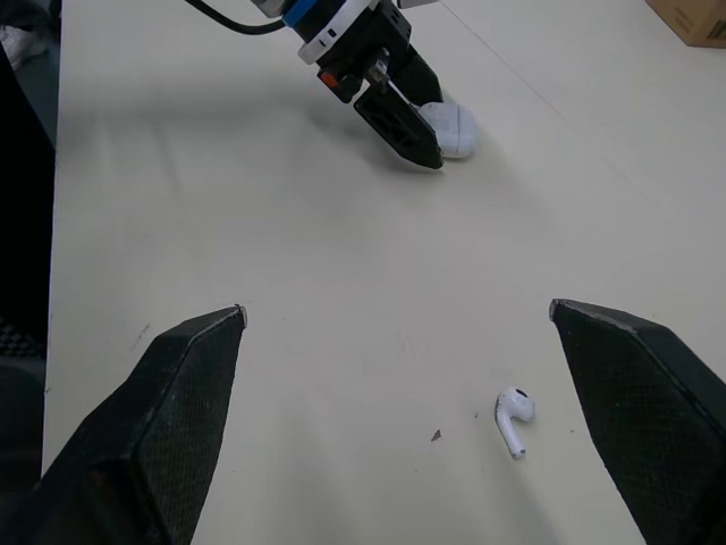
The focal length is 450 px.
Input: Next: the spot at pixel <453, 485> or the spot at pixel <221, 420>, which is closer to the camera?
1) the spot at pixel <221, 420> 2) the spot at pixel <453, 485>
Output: 1
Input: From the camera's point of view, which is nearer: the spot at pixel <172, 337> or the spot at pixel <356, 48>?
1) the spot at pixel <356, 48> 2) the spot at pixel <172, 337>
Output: 2
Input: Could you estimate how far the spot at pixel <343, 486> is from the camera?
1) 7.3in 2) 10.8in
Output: 1
